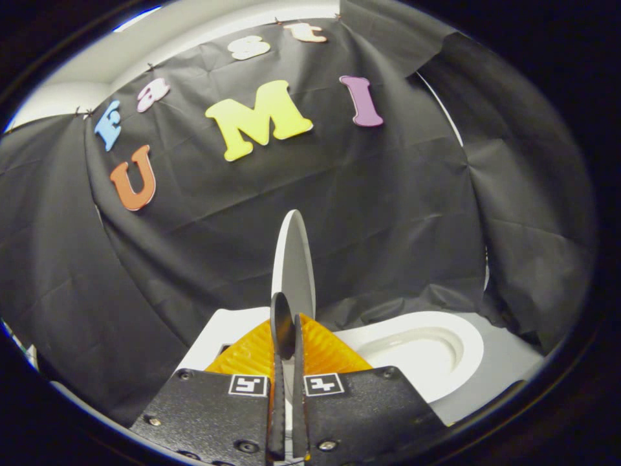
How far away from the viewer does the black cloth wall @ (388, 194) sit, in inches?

36 in.

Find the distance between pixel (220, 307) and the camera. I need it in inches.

42 in.

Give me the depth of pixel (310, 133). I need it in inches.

30 in.

